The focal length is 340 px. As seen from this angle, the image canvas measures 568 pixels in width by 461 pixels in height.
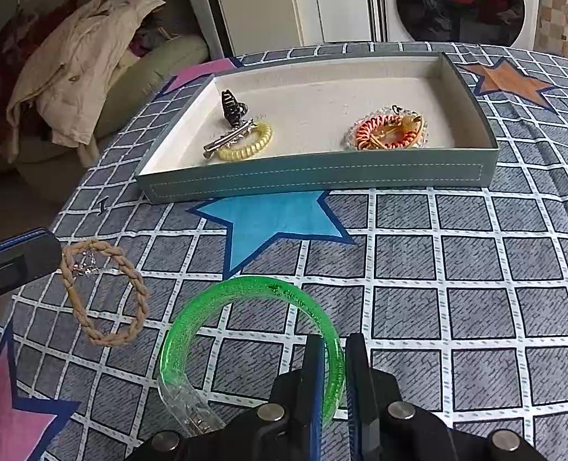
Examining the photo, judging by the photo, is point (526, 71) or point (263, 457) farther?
point (526, 71)

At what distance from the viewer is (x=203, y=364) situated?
18.3cm

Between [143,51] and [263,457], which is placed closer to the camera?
[263,457]

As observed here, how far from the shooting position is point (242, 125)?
31.9 centimetres

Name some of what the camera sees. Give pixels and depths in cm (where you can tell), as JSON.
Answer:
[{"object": "braided brown bracelet", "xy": [104, 291]}, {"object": "green bangle", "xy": [252, 318]}, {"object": "checked star-pattern cloth", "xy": [507, 297], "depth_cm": 16.2}]

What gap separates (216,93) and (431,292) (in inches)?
14.43

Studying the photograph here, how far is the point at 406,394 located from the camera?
145mm

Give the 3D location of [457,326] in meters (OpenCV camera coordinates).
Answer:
(0.092, 0.050, 0.160)

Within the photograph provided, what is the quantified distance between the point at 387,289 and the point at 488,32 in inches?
51.64

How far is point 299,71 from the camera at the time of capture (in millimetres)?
386

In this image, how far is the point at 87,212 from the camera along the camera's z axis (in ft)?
1.107

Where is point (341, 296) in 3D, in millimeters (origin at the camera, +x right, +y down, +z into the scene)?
(33, 38, 193)

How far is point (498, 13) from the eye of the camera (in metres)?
0.887

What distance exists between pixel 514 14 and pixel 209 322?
140.5 cm

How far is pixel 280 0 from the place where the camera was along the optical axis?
36.21 inches

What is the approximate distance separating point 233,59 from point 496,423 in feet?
1.970

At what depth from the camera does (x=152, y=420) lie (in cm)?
16.5

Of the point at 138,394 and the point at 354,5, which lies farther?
the point at 354,5
